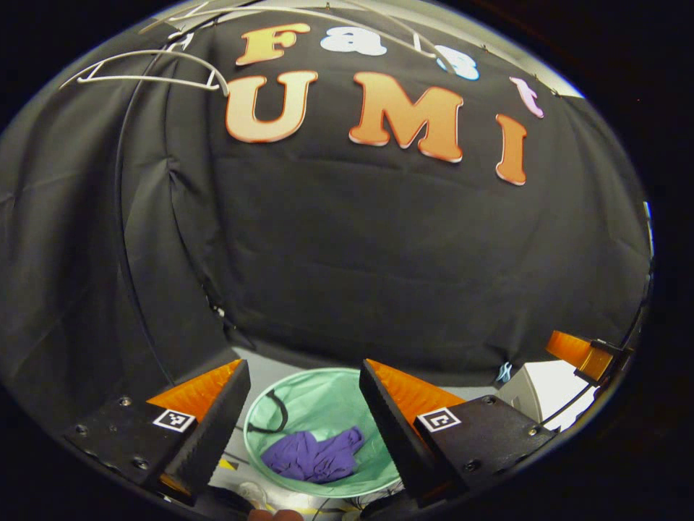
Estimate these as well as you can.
<question>I want to know how far the spot at pixel (290, 191) is from the camera. Give it in m.</question>
<answer>0.659 m.</answer>
<question>Depth-wise, which is further back, the spot at pixel (237, 251) or the spot at pixel (287, 155)?</question>
<answer>The spot at pixel (237, 251).</answer>
<question>Given the spot at pixel (289, 205) and the spot at pixel (401, 331), return the one closer to the camera.</question>
<answer>The spot at pixel (289, 205).</answer>
<question>How far away does the spot at pixel (241, 147) sit from the point where this was shot? Give it in m.</question>
<answer>0.610 m.</answer>
<question>Give me the depth of the spot at pixel (136, 331). Give it in m.</question>
<answer>0.482 m.</answer>
<question>Distance from the spot at pixel (237, 251) to the spot at pixel (136, 331)? Give it in m.</question>
<answer>0.492 m.</answer>
